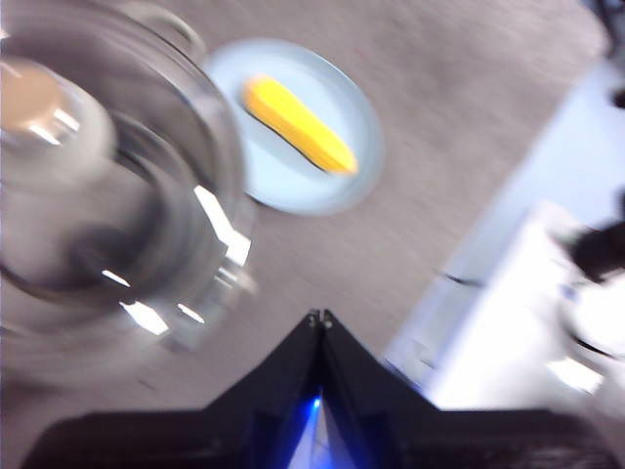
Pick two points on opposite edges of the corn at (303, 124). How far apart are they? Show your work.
True span ≈ 3.9 cm
Edge pixels: (289, 142), (312, 113)
Apparent span = sqrt((312 - 289)^2 + (142 - 113)^2) = 37 px
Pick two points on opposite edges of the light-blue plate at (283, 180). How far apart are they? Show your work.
True span ≈ 21.0 cm
Edge pixels: (270, 39), (332, 212)
Apparent span = sqrt((332 - 270)^2 + (212 - 39)^2) = 184 px
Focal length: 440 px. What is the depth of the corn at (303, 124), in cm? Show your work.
Depth = focal length * true span / apparent span = 440 * 3.9 / 37 = 46.4 cm
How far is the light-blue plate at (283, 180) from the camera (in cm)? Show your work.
Depth = focal length * true span / apparent span = 440 * 21.0 / 184 = 50.2 cm
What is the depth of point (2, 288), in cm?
31.7
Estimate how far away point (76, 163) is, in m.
0.25
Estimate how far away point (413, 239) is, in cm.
49.4
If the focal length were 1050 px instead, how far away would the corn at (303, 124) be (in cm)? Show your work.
Depth = focal length * true span / apparent span = 1050 * 3.9 / 37 = 110.7 cm
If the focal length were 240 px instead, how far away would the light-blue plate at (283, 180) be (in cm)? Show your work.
Depth = focal length * true span / apparent span = 240 * 21.0 / 184 = 27.4 cm
